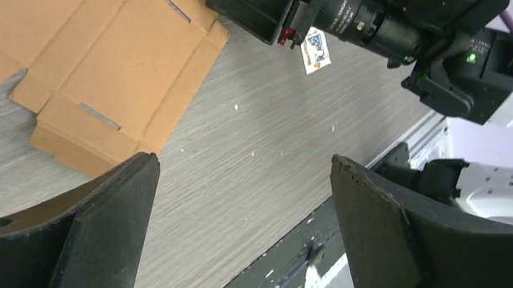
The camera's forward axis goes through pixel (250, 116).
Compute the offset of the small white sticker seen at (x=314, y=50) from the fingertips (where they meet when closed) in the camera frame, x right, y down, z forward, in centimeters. (9.2, -10.9, 31.3)
